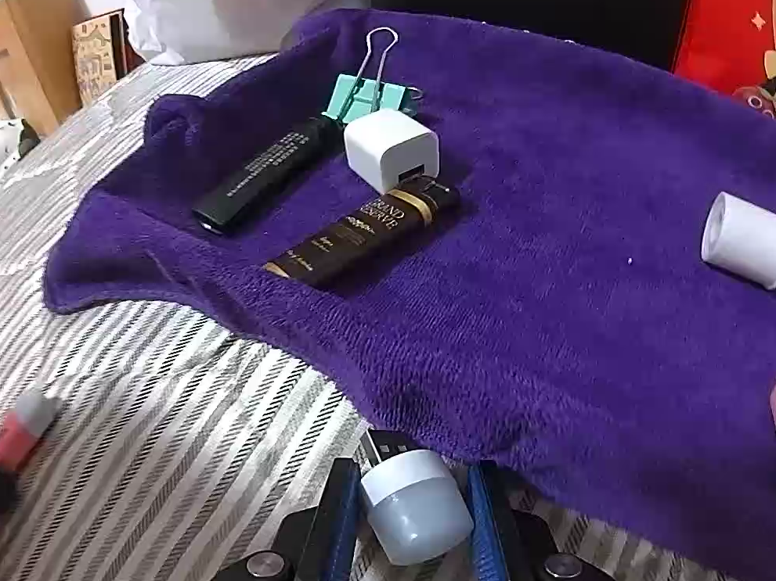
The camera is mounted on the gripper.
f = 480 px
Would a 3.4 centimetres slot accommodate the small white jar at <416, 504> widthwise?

Yes

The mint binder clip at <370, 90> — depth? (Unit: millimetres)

Roughly 207 millimetres

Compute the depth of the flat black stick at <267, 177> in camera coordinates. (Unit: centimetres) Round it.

Roughly 18 centimetres

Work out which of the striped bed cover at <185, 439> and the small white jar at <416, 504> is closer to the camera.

The small white jar

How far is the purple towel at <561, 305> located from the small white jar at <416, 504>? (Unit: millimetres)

Roughly 84 millimetres

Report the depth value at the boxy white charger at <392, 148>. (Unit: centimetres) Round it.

Roughly 17 centimetres

